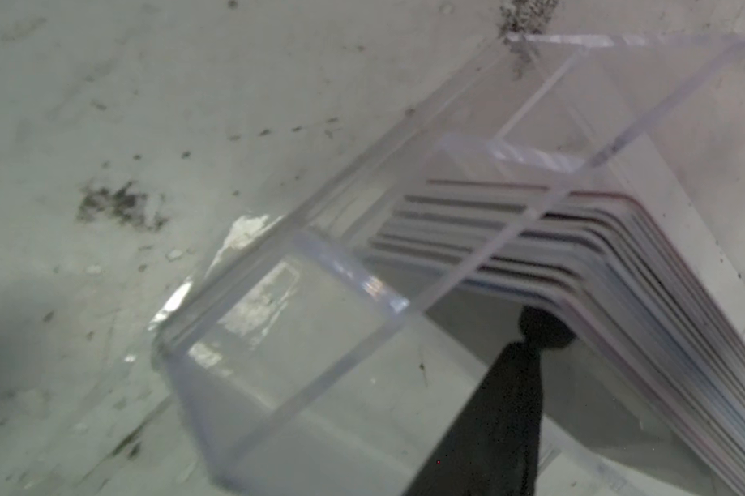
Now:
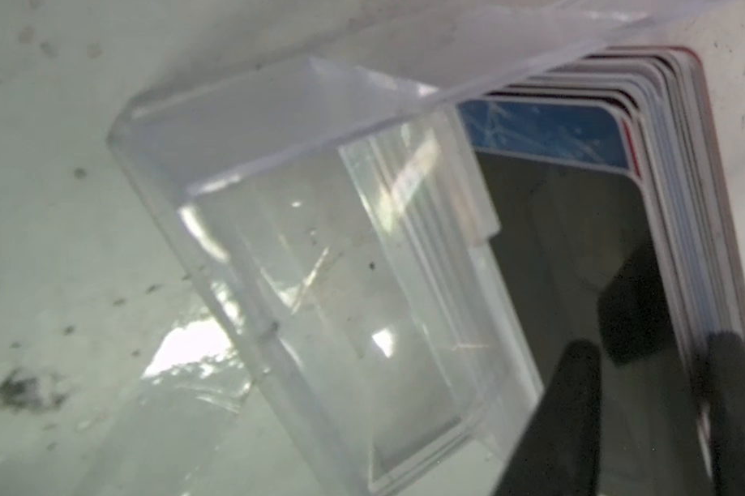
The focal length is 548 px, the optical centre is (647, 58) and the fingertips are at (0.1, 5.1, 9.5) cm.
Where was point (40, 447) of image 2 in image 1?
[132, 266]
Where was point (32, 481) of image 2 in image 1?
[118, 300]
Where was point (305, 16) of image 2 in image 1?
out of view
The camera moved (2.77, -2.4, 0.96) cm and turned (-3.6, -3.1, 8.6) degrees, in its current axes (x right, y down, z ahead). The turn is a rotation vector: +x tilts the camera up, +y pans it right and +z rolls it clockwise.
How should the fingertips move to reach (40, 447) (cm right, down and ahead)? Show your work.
In image 1: (132, 266)
Lens distortion: small
Without the rotation = (132, 266) rotated by (3.6, 3.1, -8.6) degrees = (228, 286)
Disparity in x = 228 - 40 = 188 px
Pixels from centre = 228 - 647 = -419 px
Depth = (focal length × move right - pixels from centre × move ahead) / disparity = (548 × 2.77 - (-419) × 0.96) / 188 = (1517.96 - (-402.24)) / 188 = 1920.2 / 188 = 10.2 cm
Right of the camera ≈ -11.3 cm
Down from the camera ≈ 6.8 cm
Offset = (right, down, depth) - fingertips = (-11.3, 6.8, 10.2) - (0.1, 5.1, 9.5) = (-11.4, 1.7, 0.7) cm
Would the fingertips close on that exact spot? no
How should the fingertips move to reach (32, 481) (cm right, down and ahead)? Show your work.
In image 1: (118, 300)
Lens distortion: small
Without the rotation = (118, 300) rotated by (3.6, 3.1, -8.6) degrees = (222, 318)
Disparity in x = 222 - 32 = 190 px
Pixels from centre = 222 - 647 = -425 px
Depth = (focal length × move right - pixels from centre × move ahead) / disparity = (548 × 2.77 - (-425) × 0.96) / 190 = (1517.96 - (-408)) / 190 = 1925.96 / 190 = 10.1 cm
Right of the camera ≈ -11.4 cm
Down from the camera ≈ 7.3 cm
Offset = (right, down, depth) - fingertips = (-11.4, 7.3, 10.1) - (0.1, 5.1, 9.5) = (-11.5, 2.2, 0.6) cm
Would the fingertips close on that exact spot? no
